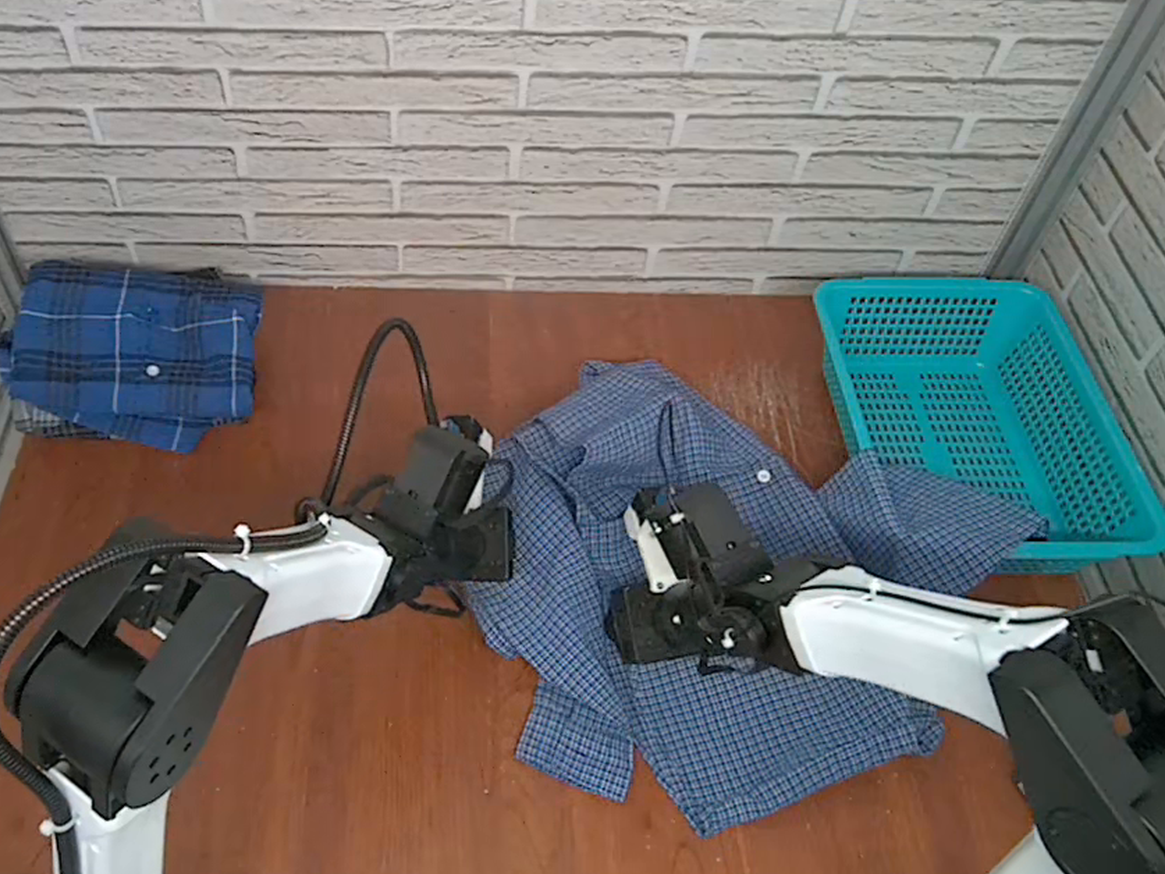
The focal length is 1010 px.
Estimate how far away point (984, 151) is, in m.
1.13
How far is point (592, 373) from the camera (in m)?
1.13
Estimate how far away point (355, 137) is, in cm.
110.7
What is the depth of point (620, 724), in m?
0.88
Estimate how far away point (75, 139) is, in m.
1.11
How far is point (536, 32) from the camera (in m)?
1.02
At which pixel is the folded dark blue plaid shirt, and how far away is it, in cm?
(80, 350), 105.3 cm
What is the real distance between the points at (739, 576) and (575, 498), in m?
0.27
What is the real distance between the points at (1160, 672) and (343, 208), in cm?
91.0
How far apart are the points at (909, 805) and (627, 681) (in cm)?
25.7
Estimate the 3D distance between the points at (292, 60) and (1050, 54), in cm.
78.3
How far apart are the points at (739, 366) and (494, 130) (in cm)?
40.1
